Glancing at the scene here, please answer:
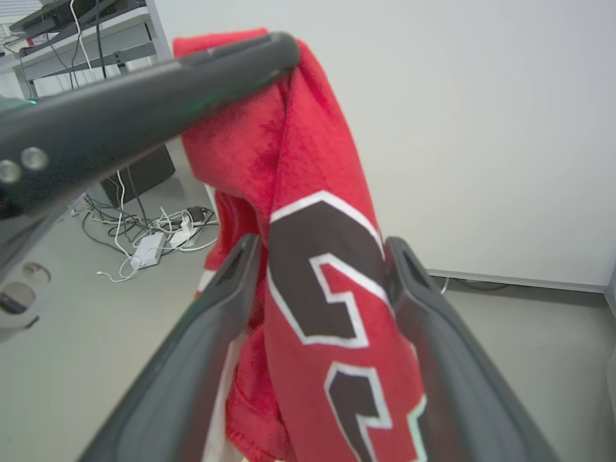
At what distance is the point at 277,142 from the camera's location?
8.8 centimetres

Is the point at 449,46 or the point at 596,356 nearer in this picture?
the point at 449,46

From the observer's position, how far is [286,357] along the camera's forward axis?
0.317 ft

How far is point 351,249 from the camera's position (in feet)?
0.29

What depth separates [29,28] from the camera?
3.323ft

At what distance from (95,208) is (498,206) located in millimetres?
1957

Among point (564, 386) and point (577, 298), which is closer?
point (564, 386)

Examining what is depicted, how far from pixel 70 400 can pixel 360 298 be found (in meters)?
0.96

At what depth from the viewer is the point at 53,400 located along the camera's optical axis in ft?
2.49

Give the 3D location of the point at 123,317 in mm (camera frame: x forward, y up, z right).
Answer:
(965, -260, -555)

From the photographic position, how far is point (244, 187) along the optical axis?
92mm

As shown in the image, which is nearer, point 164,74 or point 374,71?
point 164,74

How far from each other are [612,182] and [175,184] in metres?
2.05

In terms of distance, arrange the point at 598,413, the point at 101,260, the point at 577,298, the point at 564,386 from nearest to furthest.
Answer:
1. the point at 598,413
2. the point at 564,386
3. the point at 577,298
4. the point at 101,260

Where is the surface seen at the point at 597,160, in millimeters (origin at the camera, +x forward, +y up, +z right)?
(495, 121, 496)

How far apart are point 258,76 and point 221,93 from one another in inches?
0.41

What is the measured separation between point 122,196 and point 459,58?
5.610 feet

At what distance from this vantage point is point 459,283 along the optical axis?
80.0 centimetres

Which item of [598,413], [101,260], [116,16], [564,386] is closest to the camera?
[598,413]

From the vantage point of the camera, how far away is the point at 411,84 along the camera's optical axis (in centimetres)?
55.7

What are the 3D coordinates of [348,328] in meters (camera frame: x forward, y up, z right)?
(0.087, -0.027, 0.011)

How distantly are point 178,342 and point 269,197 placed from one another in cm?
4.4

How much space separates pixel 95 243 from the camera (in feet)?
4.74
